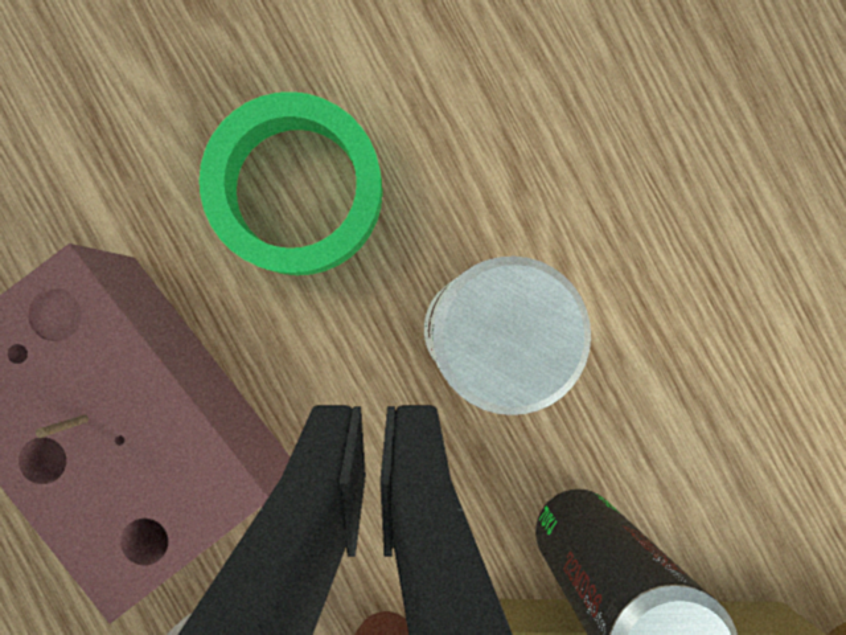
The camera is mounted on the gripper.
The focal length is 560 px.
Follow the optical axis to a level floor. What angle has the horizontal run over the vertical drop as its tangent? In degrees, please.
2
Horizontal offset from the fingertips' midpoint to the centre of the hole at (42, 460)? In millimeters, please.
179
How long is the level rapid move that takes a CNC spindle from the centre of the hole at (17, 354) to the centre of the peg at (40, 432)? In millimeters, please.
46
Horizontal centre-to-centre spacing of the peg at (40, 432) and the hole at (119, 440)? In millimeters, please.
20
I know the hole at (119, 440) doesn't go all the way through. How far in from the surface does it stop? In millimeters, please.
4
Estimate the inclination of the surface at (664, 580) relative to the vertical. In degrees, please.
1
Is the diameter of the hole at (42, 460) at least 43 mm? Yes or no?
No
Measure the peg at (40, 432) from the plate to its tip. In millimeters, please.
33
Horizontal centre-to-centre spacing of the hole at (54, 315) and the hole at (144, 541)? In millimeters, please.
121
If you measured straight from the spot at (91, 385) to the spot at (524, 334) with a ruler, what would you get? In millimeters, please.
213
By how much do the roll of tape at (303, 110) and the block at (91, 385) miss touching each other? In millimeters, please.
52
